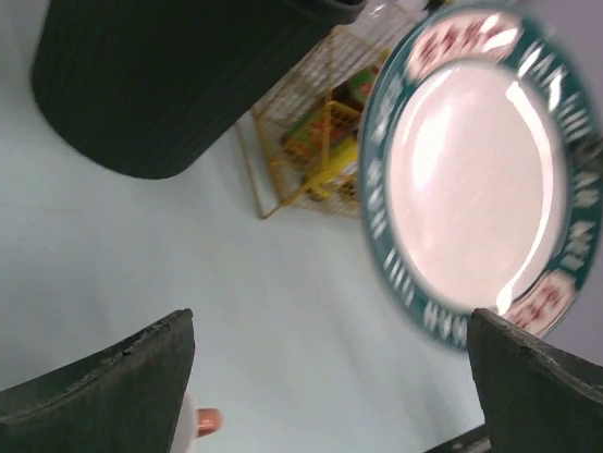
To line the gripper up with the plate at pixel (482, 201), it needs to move 3.7in to the right.
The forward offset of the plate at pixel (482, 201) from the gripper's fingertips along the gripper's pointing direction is 5.1in.
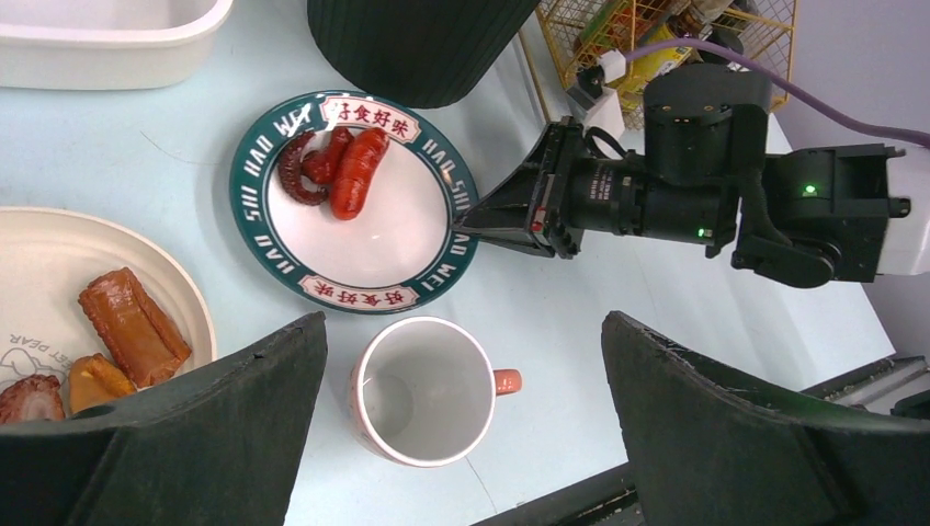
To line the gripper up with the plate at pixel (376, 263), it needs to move 2.8in to the left.
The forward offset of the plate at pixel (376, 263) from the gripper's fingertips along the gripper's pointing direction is 6.4in.
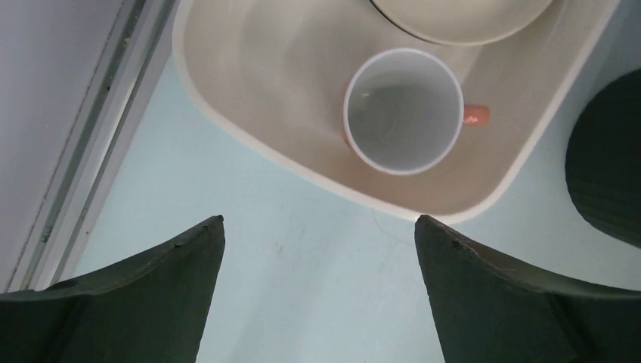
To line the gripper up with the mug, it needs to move 3.1in to the right.
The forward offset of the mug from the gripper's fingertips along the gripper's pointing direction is 6.4in.
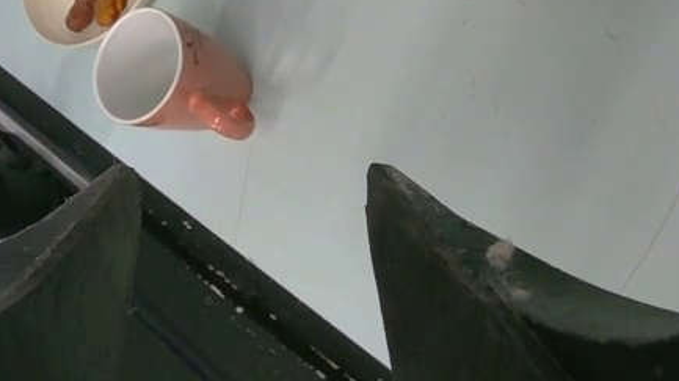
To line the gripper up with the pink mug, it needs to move 1.6in to the left.
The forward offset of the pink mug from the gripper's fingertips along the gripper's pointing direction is 8.3in.
